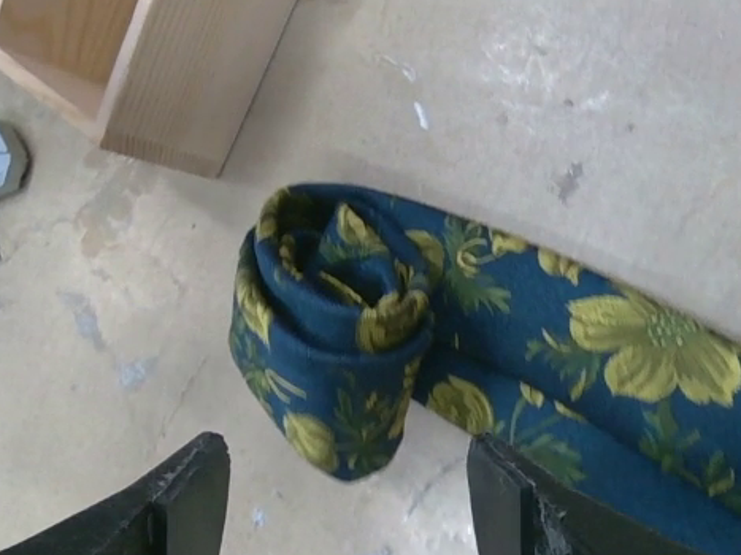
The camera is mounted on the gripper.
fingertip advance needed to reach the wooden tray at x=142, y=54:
12.3 centimeters
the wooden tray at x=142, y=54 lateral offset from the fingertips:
left: 6.2 centimeters
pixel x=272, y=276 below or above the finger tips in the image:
above
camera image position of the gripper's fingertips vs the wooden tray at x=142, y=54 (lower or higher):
lower
